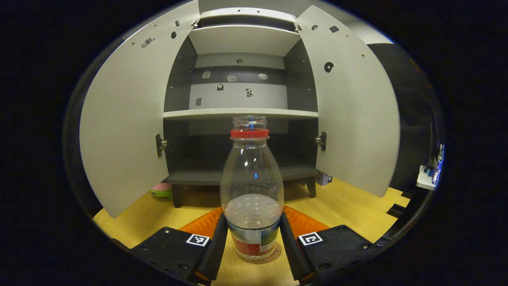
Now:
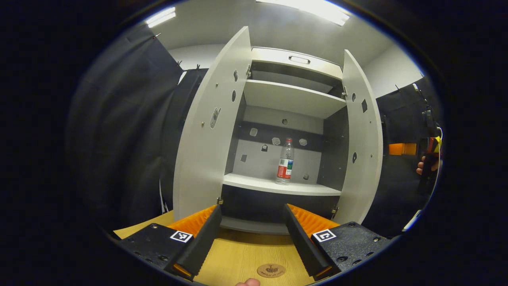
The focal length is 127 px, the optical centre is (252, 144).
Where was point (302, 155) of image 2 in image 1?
[264, 88]
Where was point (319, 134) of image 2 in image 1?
[280, 69]
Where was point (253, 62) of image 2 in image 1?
[201, 19]
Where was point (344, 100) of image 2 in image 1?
[298, 33]
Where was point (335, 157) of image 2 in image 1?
[301, 83]
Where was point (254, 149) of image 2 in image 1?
[209, 91]
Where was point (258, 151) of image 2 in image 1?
[213, 92]
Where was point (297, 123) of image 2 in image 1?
[254, 61]
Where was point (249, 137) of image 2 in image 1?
[201, 80]
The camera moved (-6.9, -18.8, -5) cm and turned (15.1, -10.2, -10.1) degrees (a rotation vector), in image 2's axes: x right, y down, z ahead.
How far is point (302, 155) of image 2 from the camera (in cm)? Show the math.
Same point in image 1: (264, 88)
Lens distortion: too large to triangulate
Depth: about 65.2 cm
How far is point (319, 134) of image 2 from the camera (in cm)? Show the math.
Same point in image 1: (280, 69)
Lens distortion: too large to triangulate
Depth: about 66.1 cm
